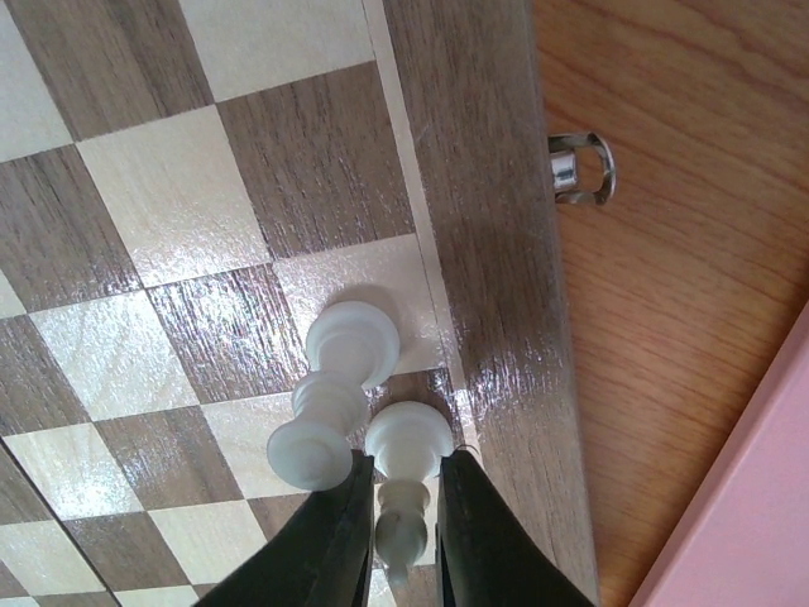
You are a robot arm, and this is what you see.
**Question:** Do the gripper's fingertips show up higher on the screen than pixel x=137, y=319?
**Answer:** no

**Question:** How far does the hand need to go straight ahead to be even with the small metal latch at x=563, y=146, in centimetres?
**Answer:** 3.0

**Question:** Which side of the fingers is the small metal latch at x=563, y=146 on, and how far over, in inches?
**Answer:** 1.2 to the right

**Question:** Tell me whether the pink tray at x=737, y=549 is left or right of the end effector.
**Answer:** right

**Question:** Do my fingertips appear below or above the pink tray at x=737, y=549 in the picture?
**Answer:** above

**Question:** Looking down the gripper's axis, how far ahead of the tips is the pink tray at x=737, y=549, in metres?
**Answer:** 0.033

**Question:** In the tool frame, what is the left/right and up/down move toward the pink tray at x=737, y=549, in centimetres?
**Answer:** 10.0 to the right / 6.1 down

